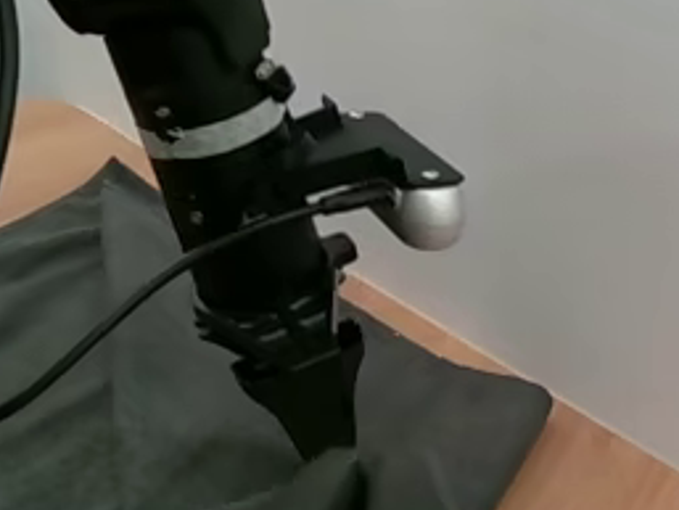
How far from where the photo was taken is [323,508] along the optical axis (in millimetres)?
98

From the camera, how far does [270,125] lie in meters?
0.420

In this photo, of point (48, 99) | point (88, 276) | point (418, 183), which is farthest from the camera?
point (48, 99)

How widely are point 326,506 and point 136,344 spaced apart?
1.869 ft

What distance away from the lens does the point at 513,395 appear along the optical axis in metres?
0.674

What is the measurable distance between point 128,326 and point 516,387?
0.829ft

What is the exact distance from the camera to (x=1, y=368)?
24.39 inches

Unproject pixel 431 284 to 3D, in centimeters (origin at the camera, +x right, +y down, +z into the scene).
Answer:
(6.7, 2.0, 72.3)

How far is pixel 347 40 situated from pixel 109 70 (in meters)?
0.246

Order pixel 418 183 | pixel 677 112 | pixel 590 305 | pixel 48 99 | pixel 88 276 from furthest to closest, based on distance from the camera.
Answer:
pixel 48 99
pixel 88 276
pixel 590 305
pixel 677 112
pixel 418 183

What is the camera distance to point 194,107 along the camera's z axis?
1.342 feet

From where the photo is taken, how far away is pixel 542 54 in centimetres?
59.9

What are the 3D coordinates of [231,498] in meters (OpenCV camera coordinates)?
(-0.056, 0.130, 0.567)

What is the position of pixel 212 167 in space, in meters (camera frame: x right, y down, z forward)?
(-0.048, -0.035, 0.412)

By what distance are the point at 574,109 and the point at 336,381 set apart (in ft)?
0.832

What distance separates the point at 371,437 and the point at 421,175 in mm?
256

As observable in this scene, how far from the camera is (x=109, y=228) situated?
2.450 ft

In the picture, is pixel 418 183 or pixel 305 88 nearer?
pixel 418 183

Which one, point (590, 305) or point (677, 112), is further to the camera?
point (590, 305)

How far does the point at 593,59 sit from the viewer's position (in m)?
0.580

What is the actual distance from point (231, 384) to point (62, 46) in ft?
1.230

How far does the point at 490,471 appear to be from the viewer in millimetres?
617

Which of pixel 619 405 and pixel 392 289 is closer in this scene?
pixel 619 405
